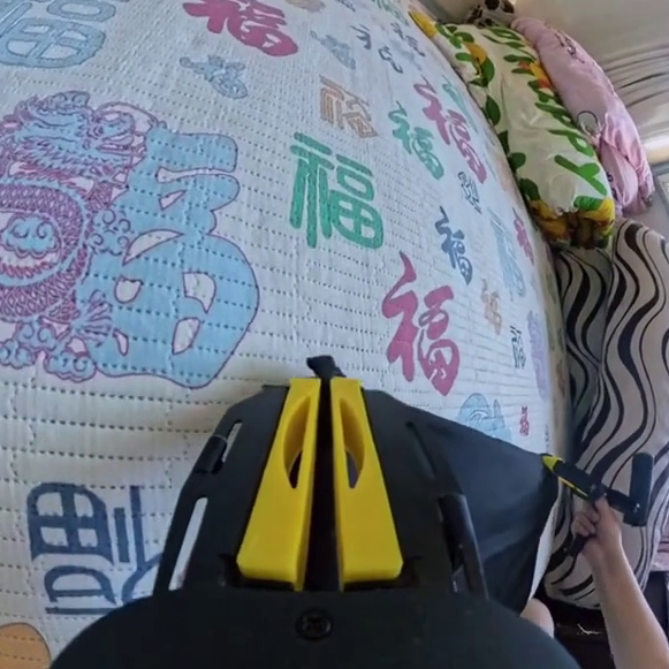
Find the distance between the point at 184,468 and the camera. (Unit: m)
0.120m

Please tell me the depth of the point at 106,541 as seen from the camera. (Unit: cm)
9.2cm

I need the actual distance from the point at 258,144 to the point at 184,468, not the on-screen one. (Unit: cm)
19.1cm

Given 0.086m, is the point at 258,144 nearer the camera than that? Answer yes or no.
no

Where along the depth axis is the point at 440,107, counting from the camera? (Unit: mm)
438mm

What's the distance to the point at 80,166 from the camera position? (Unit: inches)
4.5in

